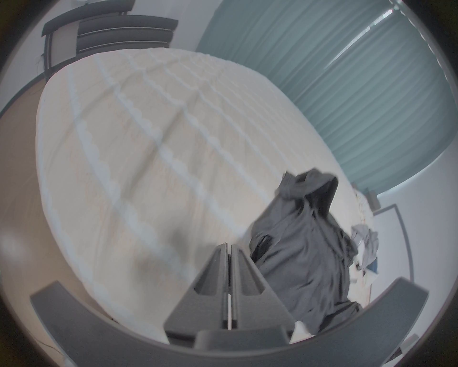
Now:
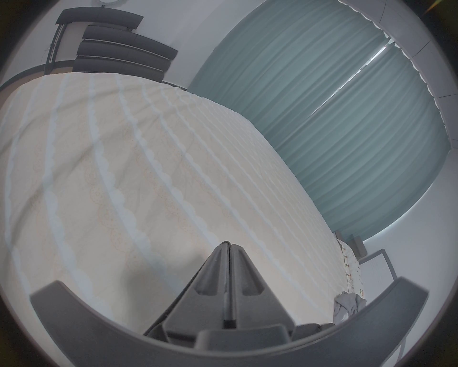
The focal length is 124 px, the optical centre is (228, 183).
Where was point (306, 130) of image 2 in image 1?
[321, 84]
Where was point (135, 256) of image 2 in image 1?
[246, 144]
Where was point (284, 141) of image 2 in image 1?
[301, 95]
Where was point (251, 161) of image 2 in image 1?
[278, 109]
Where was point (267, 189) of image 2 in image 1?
[293, 129]
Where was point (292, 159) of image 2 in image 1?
[309, 112]
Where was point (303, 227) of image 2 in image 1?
[321, 161]
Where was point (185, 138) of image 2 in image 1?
[237, 92]
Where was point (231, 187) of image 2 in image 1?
[272, 122]
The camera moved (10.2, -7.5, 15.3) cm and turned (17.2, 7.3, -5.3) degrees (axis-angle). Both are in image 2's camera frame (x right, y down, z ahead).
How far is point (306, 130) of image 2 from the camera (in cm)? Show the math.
Match in image 1: (321, 84)
Lens distortion: too large to triangulate
Depth by eye ≈ 111.5 cm
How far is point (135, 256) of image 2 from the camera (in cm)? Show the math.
Match in image 1: (246, 144)
Lens distortion: too large to triangulate
Depth by eye ≈ 9.6 cm
